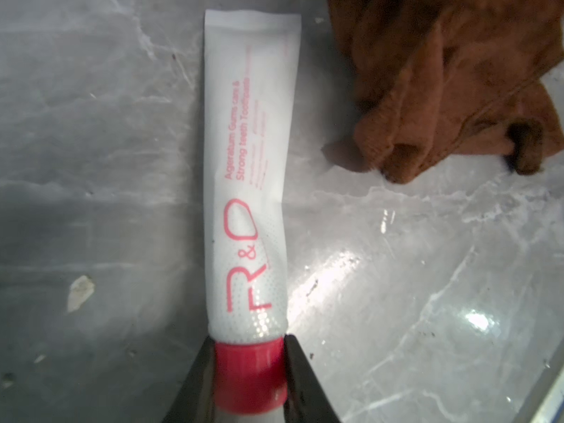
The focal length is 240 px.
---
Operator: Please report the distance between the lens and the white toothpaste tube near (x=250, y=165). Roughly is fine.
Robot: 0.10 metres
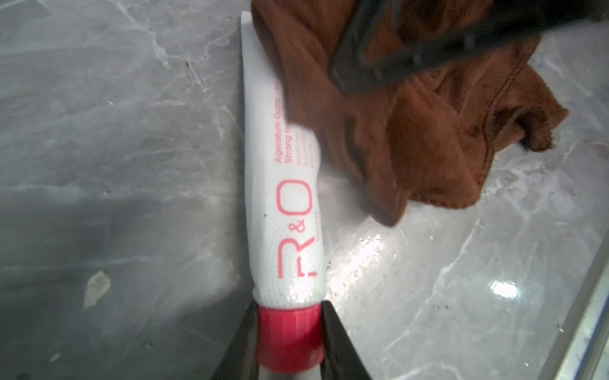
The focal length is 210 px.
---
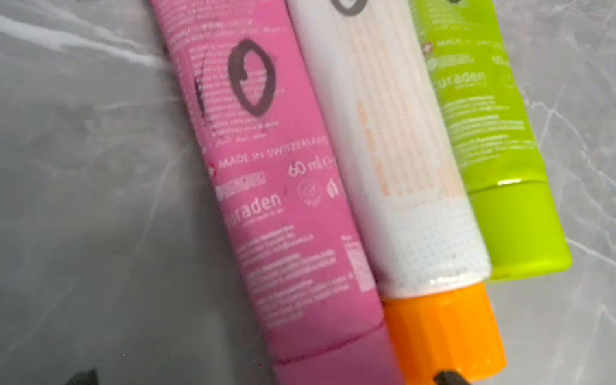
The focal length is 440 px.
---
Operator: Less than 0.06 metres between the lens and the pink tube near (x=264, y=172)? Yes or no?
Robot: no
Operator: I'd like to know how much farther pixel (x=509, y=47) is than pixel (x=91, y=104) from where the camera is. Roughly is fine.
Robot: 0.06 metres
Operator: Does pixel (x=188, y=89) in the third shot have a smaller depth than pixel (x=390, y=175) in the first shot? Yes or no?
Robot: yes
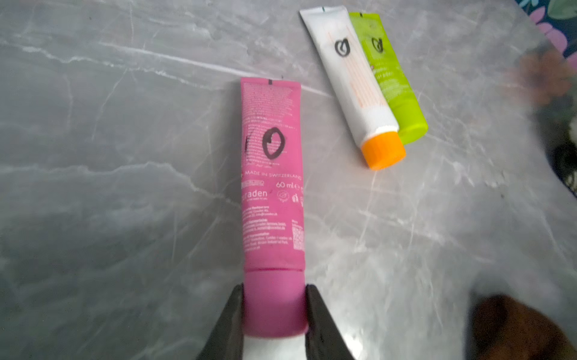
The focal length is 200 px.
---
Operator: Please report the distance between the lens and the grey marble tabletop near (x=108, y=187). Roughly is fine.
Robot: 0.13 metres
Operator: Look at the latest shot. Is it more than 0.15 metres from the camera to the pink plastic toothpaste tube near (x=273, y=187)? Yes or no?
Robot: no
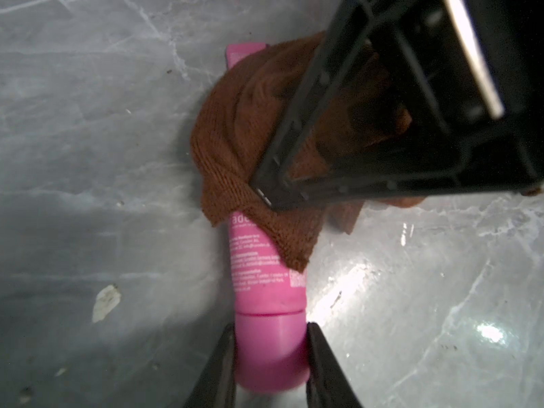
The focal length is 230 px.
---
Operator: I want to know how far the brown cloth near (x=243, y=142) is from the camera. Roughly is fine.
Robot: 0.09 metres
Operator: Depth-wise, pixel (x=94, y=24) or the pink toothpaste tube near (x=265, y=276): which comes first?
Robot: the pink toothpaste tube near (x=265, y=276)
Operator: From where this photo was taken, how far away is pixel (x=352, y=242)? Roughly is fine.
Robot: 0.12 metres
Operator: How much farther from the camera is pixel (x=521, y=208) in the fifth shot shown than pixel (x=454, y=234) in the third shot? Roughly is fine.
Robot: 0.04 metres
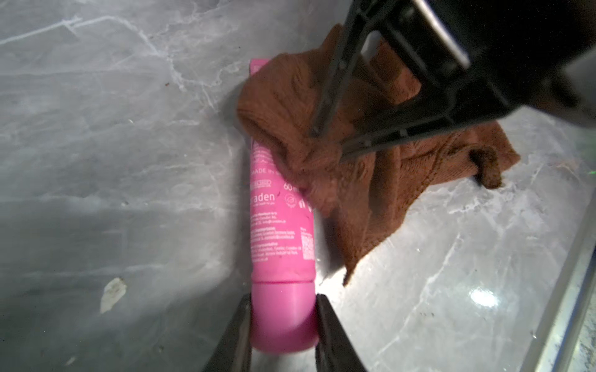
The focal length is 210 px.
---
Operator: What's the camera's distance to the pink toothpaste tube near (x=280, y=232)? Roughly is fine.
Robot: 0.09 metres
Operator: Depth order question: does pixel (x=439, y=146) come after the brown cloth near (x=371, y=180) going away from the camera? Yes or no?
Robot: yes
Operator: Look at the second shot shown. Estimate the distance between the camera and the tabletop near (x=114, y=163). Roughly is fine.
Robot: 0.10 metres
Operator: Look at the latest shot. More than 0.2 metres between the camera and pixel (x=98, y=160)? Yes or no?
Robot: no
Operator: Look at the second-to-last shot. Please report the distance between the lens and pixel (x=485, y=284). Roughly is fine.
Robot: 0.13 metres
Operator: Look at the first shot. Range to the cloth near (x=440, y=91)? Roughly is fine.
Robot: 0.10 metres
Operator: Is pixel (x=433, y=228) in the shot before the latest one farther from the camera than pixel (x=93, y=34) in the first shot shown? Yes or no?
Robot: yes
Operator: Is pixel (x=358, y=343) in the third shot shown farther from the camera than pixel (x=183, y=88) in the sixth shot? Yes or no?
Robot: no
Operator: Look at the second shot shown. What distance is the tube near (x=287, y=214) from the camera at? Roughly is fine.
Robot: 0.09 metres
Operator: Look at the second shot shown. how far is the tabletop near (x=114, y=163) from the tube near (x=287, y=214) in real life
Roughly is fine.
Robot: 0.08 metres
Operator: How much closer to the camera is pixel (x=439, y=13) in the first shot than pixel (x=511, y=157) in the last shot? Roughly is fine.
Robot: 0.06 metres
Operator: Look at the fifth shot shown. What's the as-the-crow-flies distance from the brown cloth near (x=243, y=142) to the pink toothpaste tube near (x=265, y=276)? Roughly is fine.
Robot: 0.05 metres
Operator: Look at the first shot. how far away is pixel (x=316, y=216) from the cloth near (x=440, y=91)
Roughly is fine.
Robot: 0.07 metres
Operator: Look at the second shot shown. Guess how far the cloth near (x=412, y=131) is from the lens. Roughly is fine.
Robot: 0.10 metres
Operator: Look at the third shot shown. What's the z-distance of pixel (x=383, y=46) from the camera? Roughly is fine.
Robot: 0.12 metres
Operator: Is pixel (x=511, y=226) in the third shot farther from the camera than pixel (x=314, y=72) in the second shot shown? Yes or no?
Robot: yes
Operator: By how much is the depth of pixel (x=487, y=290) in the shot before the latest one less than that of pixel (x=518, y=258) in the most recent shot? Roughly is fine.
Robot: 0.02 metres
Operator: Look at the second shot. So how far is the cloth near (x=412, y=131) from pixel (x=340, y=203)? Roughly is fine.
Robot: 0.05 metres
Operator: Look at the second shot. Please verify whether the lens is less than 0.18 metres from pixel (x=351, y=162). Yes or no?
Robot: yes
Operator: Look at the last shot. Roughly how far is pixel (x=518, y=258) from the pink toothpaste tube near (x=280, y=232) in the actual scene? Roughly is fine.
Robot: 0.19 metres
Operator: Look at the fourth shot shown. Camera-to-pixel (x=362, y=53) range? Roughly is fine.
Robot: 0.18 metres
